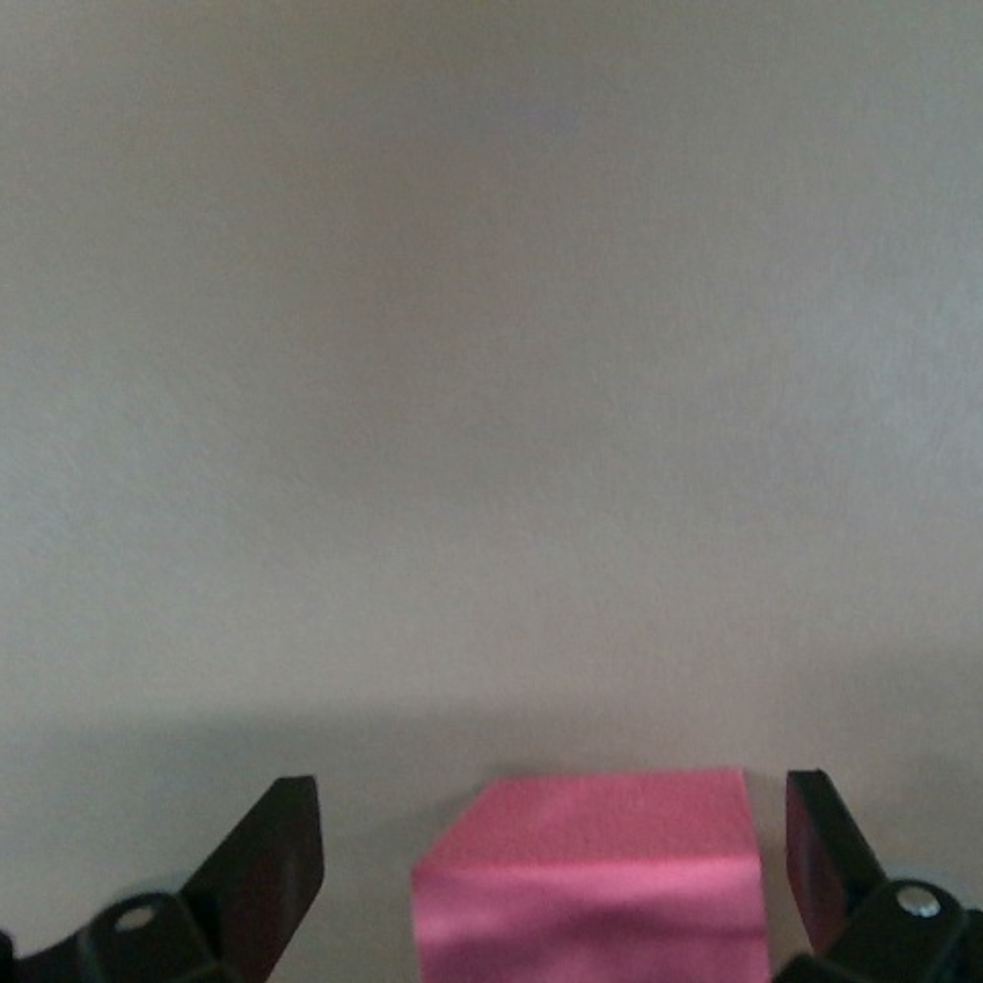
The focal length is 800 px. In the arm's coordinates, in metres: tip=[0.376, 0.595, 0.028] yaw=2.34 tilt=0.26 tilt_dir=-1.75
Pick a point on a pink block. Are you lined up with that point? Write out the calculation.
Pink block: at (570, 879)
Going straight down, the gripper lands at: (584, 749)
Error right in the picture ≈ 0.008 m
Error up in the picture ≈ -0.009 m
Picture right, in the arm's axes = (cos(yaw), sin(yaw)) = (cos(2.34), sin(2.34)) = (-0.696, 0.718)
Picture up, in the arm's axes = (-sin(yaw), cos(yaw)) = (-0.718, -0.696)
Move = error right × picture right + error up × picture up = 0.008 × (-0.696, 0.718) + (-0.009) × (-0.718, -0.696) = (0.001, 0.012) m
New position = tip + move = (0.376, 0.595) + (0.001, 0.012) = (0.377, 0.607) m
Length of the move = √(0.001² + 0.012²) = 0.012 m
Lined up (within 0.02 m)? 0.012 < 0.02, so yes
